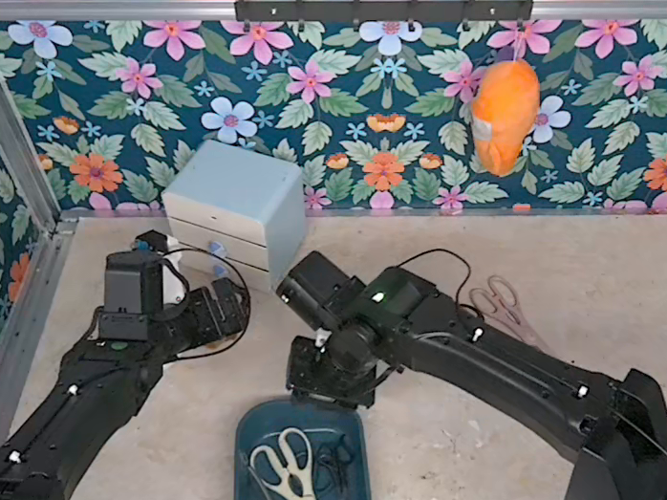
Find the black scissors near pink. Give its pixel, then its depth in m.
(339, 453), 0.934 m
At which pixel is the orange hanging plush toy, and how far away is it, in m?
(505, 117), 0.988 m
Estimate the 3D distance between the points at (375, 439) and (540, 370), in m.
0.442
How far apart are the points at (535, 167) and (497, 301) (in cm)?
25.9
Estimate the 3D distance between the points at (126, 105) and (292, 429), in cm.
57.0
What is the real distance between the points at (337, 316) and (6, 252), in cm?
73.1
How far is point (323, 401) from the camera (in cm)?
77.6
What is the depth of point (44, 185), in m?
1.215
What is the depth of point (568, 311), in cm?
110.1
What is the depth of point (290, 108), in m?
1.106
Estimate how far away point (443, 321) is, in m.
0.611
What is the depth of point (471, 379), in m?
0.590
